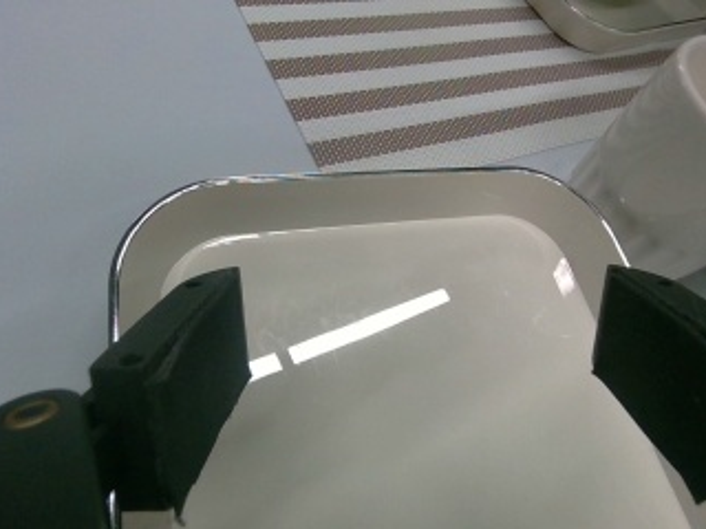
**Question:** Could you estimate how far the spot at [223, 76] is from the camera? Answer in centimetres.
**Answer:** 18.7 cm from the camera.

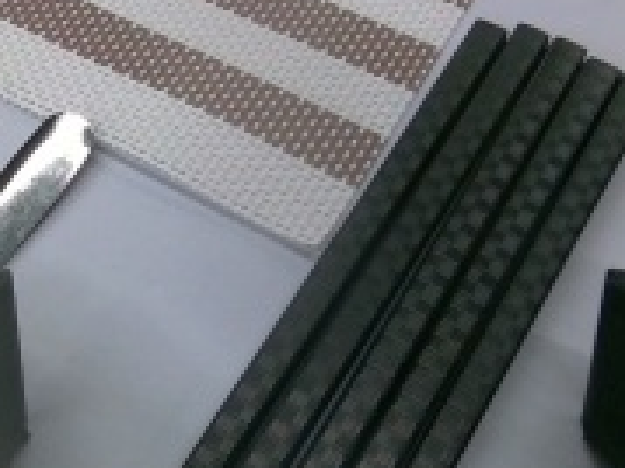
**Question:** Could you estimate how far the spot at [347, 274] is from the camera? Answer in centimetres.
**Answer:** 10.8 cm from the camera.

